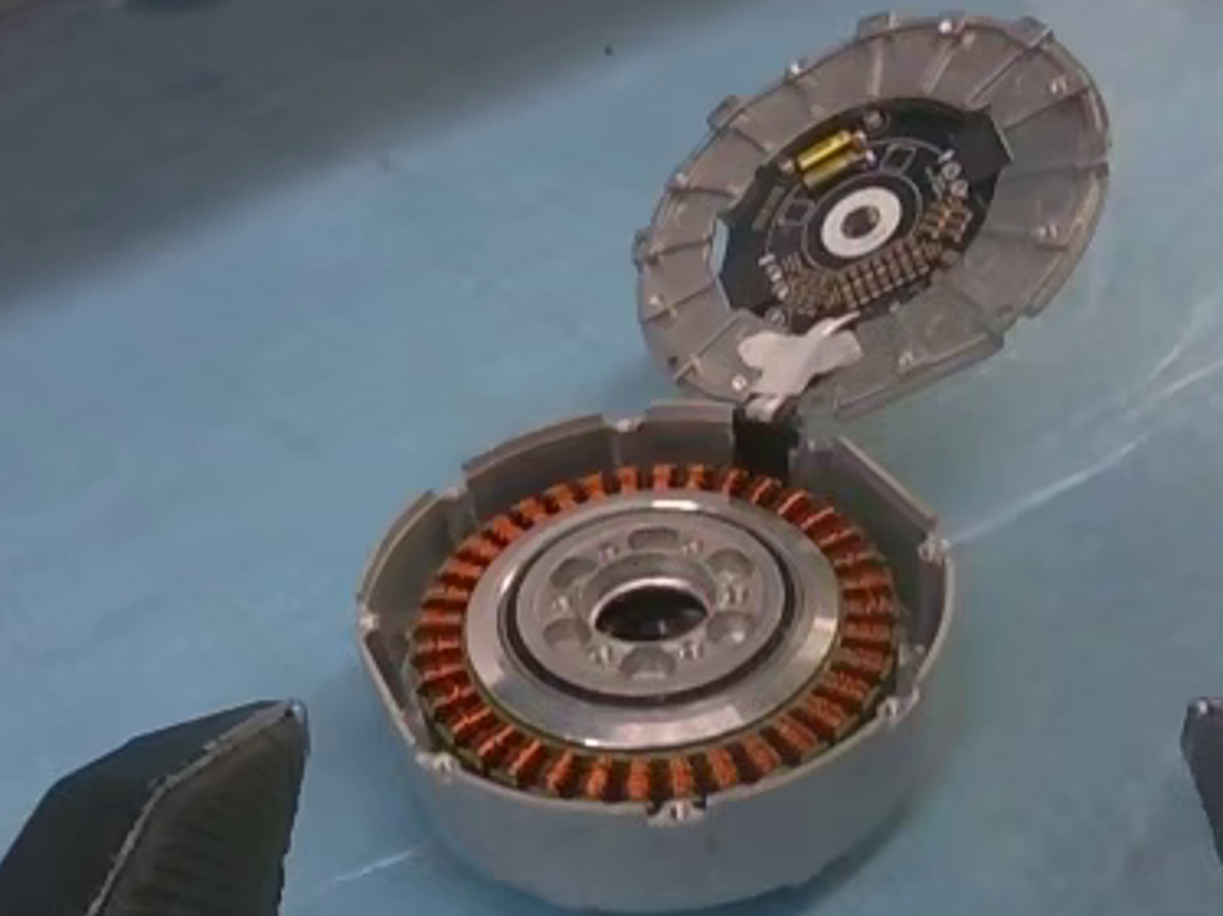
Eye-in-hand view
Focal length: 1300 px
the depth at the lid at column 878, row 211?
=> The lid at column 878, row 211 sits about 24.9 centimeters away.
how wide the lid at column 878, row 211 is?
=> That'd be about 9.2 centimeters.
